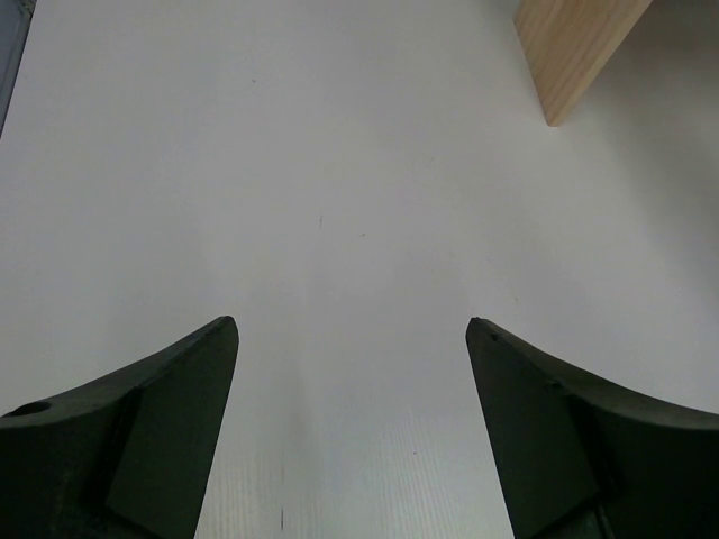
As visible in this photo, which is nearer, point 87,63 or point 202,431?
point 202,431

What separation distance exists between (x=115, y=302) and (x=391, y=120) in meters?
0.361

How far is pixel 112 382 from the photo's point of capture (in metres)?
0.090

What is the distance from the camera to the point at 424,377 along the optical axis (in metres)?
0.407

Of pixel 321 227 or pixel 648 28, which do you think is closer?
pixel 321 227

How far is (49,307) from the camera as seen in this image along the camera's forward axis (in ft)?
1.301

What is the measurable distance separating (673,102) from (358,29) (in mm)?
442

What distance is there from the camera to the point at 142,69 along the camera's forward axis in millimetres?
520

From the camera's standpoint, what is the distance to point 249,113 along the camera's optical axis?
1.672 feet

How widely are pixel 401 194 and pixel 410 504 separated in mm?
306

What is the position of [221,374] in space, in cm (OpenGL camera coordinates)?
(-4.3, -3.1, -13.3)

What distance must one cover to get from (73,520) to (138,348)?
0.358m

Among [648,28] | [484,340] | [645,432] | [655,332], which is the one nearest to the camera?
[645,432]

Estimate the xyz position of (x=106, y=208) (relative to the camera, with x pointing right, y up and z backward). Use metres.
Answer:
(-0.260, 0.066, -0.442)

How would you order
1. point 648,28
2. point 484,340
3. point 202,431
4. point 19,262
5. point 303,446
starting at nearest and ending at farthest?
point 202,431, point 484,340, point 303,446, point 19,262, point 648,28

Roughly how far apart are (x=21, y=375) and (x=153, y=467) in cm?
37.9

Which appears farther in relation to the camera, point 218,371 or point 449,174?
point 449,174

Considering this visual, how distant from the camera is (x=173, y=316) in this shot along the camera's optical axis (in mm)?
406

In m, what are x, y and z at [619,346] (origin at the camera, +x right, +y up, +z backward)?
(0.262, -0.074, -0.440)

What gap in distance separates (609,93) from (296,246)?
478mm

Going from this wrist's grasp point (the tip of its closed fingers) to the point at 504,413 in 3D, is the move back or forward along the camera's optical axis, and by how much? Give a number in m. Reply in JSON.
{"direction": "back", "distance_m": 0.031}

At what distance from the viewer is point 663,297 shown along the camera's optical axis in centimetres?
46.8

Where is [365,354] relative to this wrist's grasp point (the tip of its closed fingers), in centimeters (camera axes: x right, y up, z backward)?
(0.6, -5.6, -26.1)

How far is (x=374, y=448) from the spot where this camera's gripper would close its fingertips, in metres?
0.265

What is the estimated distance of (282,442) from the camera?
1.221 ft

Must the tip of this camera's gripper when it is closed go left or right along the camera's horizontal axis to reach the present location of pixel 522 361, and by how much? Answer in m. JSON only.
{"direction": "right", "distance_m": 0.041}

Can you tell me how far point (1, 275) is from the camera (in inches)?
15.89
